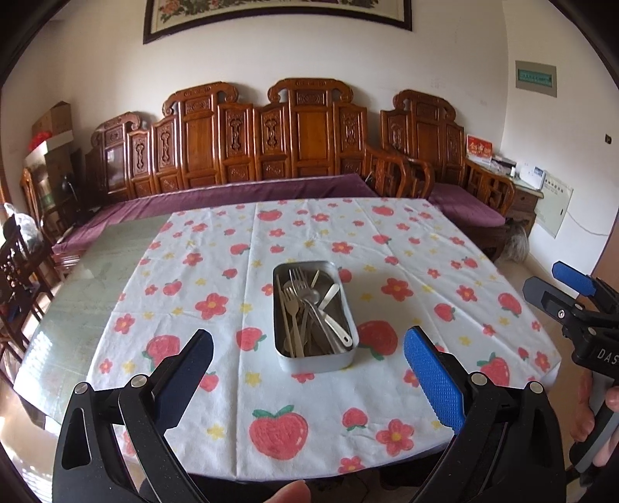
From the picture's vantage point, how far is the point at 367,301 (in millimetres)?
456

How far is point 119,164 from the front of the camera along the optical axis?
1.184 m

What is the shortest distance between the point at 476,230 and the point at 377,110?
97.2 centimetres

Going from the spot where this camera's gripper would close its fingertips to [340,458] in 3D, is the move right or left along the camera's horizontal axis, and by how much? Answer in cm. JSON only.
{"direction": "right", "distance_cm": 4.1}

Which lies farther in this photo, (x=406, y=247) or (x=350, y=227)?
(x=350, y=227)

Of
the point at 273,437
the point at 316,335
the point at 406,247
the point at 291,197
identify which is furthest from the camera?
the point at 291,197

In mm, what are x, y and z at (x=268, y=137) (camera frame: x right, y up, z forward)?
(-246, 760, 1277)

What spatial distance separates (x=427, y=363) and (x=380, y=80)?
169.5 cm

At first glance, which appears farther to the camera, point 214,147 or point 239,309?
point 214,147

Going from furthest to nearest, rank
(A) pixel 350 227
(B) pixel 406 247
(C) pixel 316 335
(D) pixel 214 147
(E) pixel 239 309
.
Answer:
(D) pixel 214 147
(A) pixel 350 227
(B) pixel 406 247
(E) pixel 239 309
(C) pixel 316 335

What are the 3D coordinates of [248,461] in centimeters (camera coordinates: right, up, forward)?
(-7.8, -25.8, 22.2)

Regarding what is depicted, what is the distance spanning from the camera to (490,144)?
1.311 meters

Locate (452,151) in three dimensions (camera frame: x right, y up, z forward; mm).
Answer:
(1051, 823, 1373)

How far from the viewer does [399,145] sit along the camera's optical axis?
135.8cm

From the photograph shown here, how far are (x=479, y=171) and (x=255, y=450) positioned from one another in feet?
6.007

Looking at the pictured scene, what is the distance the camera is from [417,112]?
1253mm

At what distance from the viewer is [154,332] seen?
1.243 feet

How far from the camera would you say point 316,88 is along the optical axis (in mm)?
1158

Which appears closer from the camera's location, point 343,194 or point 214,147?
point 343,194

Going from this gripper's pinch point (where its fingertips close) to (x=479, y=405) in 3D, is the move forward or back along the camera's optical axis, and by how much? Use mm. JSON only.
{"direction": "back", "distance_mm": 78}

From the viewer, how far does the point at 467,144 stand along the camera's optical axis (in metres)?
1.356

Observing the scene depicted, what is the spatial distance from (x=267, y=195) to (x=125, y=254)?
2.470ft

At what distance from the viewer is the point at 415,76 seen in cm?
113.5

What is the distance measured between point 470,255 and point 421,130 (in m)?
1.183

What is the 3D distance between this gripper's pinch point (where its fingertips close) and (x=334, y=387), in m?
0.243

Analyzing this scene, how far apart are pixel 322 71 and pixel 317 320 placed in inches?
58.32

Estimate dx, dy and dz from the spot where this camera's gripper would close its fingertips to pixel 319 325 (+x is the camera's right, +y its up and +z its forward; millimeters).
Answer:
(17, -67, 252)
